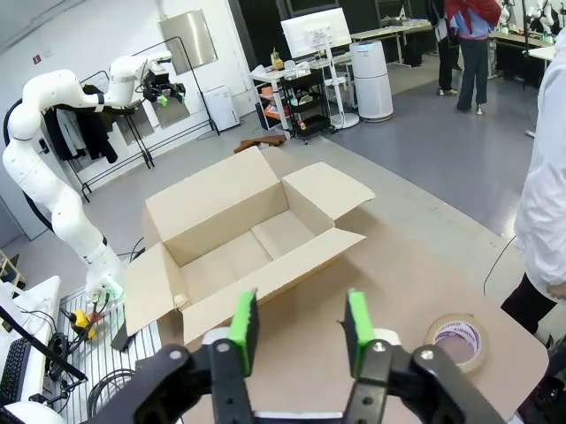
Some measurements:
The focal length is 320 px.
Q1. Distance of the point at x=464, y=196 from the lens in cm?
A1. 202 cm

Q2. Of the point at x=358, y=153 and the point at x=464, y=350, which is a longer way from the camera?
A2. the point at x=358, y=153

Q3. I'm trying to figure out how much farther back the point at x=279, y=66 is than the point at x=503, y=256. Any idea in cm?
A3. 184 cm

